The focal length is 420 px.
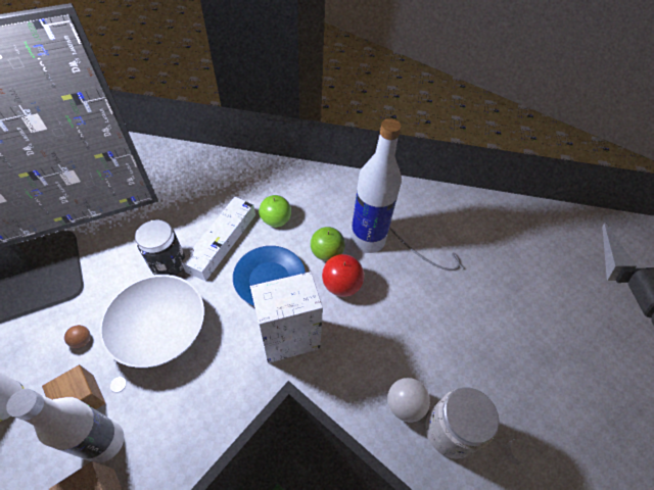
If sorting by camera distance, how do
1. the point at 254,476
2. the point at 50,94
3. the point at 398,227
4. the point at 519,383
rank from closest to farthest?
1. the point at 50,94
2. the point at 254,476
3. the point at 519,383
4. the point at 398,227

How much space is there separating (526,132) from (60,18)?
101.44 inches

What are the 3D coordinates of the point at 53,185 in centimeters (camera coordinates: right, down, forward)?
(-44.1, -9.6, 68.0)

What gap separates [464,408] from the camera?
60.0 centimetres

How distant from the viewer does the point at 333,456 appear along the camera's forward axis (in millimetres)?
626

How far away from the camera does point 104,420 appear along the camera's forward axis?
60.3cm

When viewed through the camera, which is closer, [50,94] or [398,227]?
[50,94]

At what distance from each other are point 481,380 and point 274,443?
14.47 inches

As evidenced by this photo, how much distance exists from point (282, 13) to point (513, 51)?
176.7 centimetres

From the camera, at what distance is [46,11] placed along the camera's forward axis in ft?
1.643

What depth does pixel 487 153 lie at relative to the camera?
0.912m

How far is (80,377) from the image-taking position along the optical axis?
65.4 cm

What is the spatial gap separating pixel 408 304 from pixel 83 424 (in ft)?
1.818

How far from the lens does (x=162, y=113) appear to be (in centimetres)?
98.9

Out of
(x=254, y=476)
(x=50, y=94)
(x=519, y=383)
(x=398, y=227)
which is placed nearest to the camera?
(x=50, y=94)

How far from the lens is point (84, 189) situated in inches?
27.99

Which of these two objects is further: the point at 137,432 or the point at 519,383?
the point at 519,383

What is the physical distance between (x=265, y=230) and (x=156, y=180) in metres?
0.293

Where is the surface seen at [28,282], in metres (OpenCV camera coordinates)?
(-0.564, 0.070, 0.796)

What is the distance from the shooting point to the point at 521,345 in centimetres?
77.4

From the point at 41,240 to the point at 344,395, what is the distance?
0.676 m

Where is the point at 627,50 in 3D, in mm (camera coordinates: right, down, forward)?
(1553, -1005, 2176)

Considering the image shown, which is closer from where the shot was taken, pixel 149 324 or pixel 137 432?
pixel 137 432
